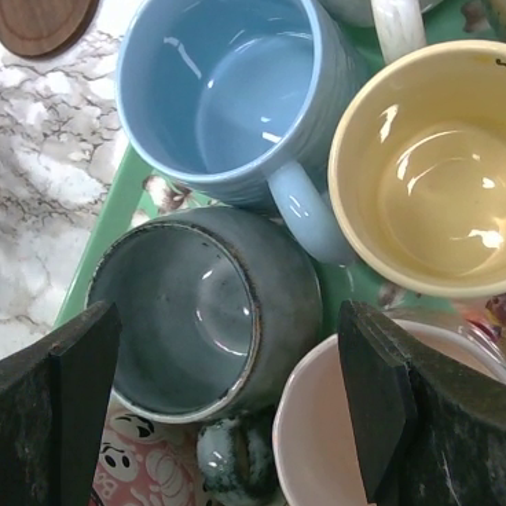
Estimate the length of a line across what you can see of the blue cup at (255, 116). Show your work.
Real size ≈ 8.3 cm
Opposite edges: (212, 196), (318, 4)
Size in the image = √((318 − 212)² + (196 − 4)²) = 219 px
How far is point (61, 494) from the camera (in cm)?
10.2
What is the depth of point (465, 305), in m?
0.255
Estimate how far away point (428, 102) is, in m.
0.205
